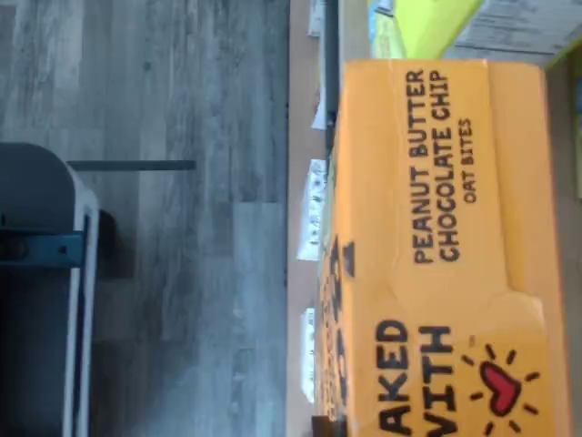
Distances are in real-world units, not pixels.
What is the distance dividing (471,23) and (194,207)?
850 mm

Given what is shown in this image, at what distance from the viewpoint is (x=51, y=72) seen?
1.038 m

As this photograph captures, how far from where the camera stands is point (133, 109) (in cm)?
102.9

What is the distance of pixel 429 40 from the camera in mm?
209

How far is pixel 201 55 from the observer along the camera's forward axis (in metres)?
1.057

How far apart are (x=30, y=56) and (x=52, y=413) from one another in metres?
0.717

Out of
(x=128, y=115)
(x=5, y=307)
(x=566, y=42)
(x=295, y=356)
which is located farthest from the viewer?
(x=128, y=115)

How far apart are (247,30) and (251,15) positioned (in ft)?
0.112

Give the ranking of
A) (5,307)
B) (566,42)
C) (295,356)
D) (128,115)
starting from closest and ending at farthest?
(566,42)
(5,307)
(295,356)
(128,115)

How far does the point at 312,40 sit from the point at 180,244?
432 mm

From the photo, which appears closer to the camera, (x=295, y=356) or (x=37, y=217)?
(x=37, y=217)

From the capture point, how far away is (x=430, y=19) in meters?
0.208

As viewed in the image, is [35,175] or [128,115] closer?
[35,175]

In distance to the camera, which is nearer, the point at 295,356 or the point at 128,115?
the point at 295,356

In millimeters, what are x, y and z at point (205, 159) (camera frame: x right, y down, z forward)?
(-172, -127, 1015)

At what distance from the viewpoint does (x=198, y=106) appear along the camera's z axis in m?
1.036

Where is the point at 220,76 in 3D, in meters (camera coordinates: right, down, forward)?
(-0.149, -0.289, 1.050)

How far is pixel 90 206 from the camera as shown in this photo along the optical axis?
0.714 meters

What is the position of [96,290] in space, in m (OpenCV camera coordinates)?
(-0.352, 0.108, 0.960)

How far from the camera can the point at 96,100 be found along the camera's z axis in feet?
3.379

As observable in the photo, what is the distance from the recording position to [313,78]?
95.8 centimetres

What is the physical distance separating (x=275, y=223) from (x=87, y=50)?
0.488 m

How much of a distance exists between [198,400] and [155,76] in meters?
0.598
